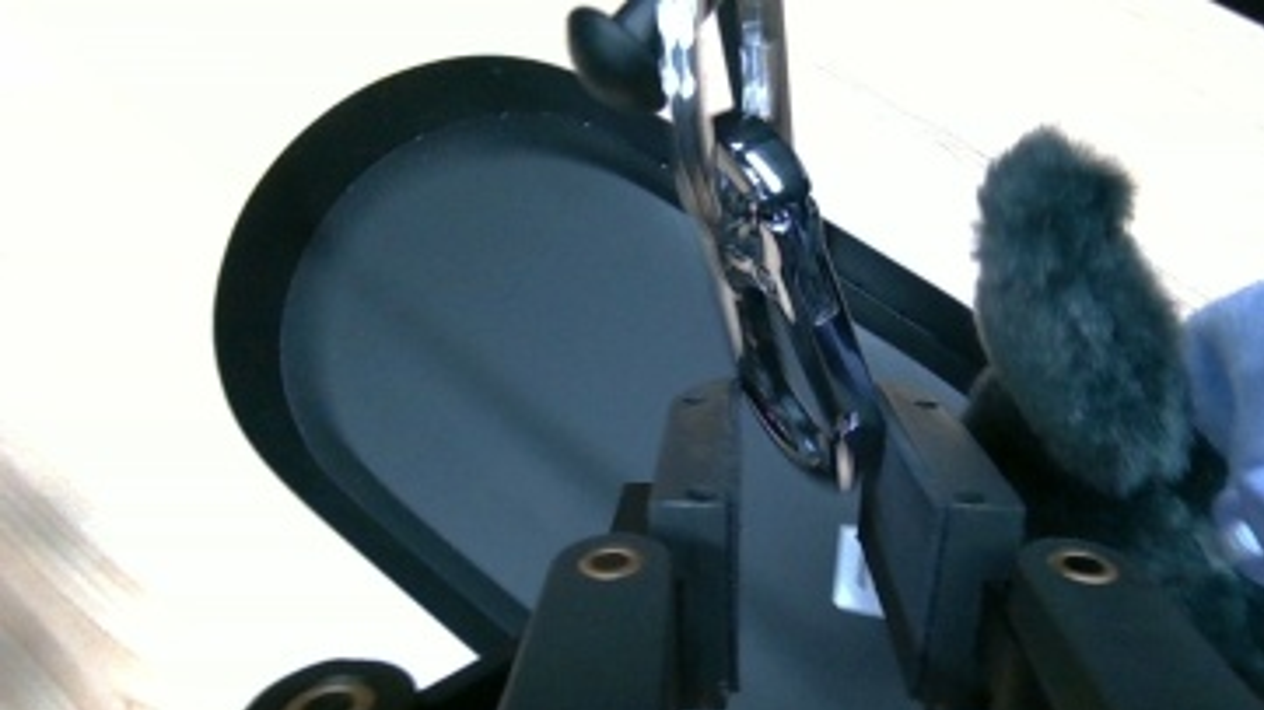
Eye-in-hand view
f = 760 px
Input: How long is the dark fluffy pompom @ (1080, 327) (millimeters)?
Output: Probably 40 millimeters.
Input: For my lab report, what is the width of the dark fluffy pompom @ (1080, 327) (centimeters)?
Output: About 1.9 centimeters, judging by the image.
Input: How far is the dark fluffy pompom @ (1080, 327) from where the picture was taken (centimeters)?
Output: Depth: 8.1 centimeters.
